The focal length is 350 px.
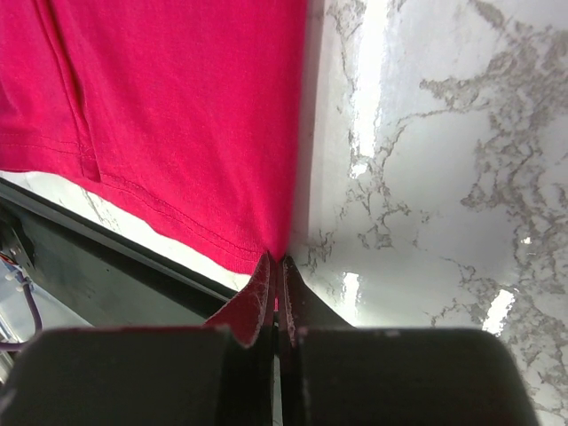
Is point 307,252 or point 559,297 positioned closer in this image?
point 559,297

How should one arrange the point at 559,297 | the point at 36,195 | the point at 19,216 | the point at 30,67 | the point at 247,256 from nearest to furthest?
the point at 559,297 < the point at 247,256 < the point at 30,67 < the point at 36,195 < the point at 19,216

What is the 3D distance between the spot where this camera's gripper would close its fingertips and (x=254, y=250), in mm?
12

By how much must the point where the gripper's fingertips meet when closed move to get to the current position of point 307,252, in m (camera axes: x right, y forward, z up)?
(0.012, -0.007, 0.005)

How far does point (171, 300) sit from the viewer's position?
23.4 centimetres

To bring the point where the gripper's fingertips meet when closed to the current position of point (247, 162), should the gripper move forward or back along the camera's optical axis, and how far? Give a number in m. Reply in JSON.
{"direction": "back", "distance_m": 0.022}

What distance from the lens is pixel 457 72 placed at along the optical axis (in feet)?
0.28

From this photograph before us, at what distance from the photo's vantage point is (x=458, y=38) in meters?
0.08

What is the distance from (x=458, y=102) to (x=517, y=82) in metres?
0.01

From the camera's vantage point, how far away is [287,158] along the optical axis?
12.1 cm

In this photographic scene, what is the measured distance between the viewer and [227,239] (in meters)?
0.16

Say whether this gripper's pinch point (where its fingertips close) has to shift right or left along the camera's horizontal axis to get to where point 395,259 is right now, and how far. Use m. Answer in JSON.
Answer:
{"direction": "right", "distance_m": 0.041}

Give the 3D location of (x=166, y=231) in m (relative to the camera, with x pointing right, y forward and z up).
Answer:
(-0.061, 0.182, -0.009)

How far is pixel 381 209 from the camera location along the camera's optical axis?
11.4 centimetres

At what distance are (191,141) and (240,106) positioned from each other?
3.5 cm

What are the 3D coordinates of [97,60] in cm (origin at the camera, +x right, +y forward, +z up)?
(-7.9, 14.6, 6.5)

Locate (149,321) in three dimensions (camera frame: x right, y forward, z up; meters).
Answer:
(-0.104, 0.271, -0.085)

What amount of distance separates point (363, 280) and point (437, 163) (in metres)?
0.05

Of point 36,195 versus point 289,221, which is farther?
point 36,195

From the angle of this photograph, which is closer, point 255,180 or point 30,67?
point 255,180

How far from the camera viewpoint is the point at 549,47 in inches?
2.86

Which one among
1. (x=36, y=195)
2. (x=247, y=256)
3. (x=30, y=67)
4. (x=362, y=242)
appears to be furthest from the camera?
(x=36, y=195)

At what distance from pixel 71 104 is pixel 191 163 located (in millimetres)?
81

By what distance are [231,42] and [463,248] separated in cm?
9.6

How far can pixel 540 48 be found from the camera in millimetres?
74

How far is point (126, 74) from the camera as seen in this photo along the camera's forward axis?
144 millimetres

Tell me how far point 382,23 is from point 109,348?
0.09 metres
